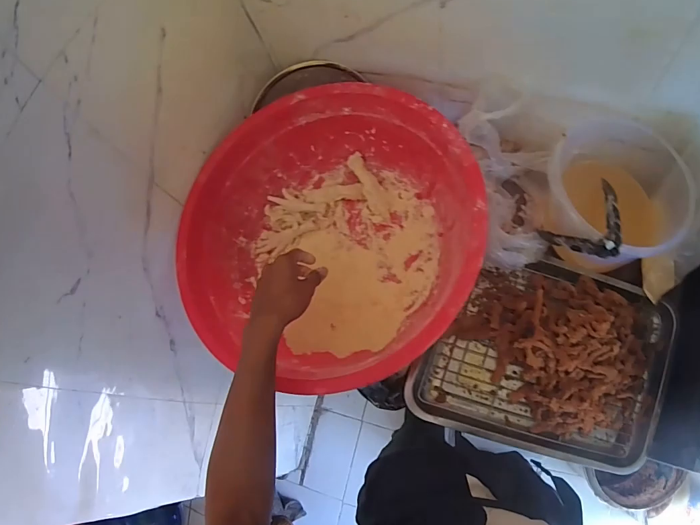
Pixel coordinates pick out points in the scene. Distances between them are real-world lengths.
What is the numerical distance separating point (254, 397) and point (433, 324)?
0.710 ft

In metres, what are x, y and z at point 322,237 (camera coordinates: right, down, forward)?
(-0.047, -0.042, 0.701)

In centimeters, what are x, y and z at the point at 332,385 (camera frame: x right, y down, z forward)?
(-2.4, 14.1, 46.8)

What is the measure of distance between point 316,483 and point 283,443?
0.209 m

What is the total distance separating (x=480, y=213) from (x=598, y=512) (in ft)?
3.824

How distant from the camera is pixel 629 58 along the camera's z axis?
39.4cm

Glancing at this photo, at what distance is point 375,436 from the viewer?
1236 millimetres

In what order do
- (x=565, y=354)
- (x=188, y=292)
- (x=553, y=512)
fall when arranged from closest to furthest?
1. (x=553, y=512)
2. (x=565, y=354)
3. (x=188, y=292)

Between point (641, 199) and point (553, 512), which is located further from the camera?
point (641, 199)

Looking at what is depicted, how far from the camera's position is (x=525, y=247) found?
1.836 ft

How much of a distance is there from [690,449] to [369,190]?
622mm

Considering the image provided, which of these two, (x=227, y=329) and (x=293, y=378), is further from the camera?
(x=227, y=329)

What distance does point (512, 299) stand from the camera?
0.595 meters

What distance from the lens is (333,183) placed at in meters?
0.721

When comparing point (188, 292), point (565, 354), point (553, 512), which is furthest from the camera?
point (188, 292)

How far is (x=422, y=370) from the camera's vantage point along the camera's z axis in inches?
23.04

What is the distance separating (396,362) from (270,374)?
0.144 meters

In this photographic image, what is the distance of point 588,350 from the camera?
0.475 m

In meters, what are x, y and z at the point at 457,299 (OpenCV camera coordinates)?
(0.123, 0.043, 0.463)

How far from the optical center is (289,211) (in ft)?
2.318

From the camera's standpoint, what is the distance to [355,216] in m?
0.696

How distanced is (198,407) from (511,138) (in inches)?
29.09
